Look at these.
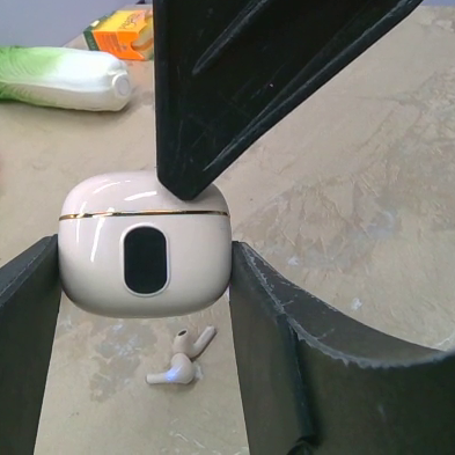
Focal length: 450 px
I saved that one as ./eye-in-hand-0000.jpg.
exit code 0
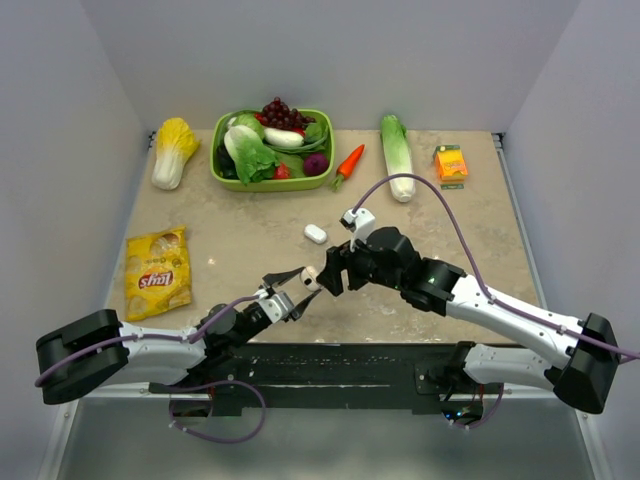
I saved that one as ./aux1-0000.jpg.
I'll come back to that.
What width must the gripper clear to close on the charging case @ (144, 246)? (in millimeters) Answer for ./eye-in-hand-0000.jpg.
51 millimeters

